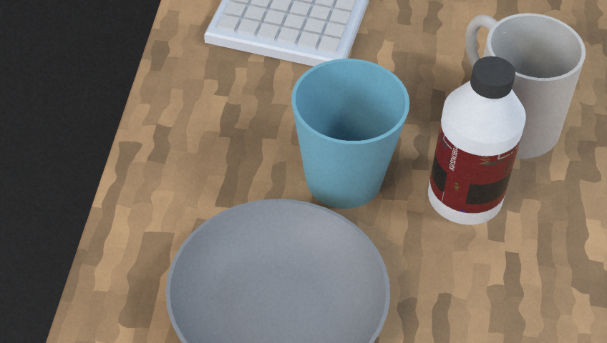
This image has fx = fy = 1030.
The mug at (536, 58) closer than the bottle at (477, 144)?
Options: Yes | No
No
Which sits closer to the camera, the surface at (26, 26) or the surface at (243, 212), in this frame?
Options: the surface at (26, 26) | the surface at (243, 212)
the surface at (243, 212)
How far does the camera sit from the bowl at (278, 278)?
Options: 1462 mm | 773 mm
773 mm
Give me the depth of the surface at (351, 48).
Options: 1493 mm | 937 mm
937 mm
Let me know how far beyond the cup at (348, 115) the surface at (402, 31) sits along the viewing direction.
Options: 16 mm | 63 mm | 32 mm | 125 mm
125 mm
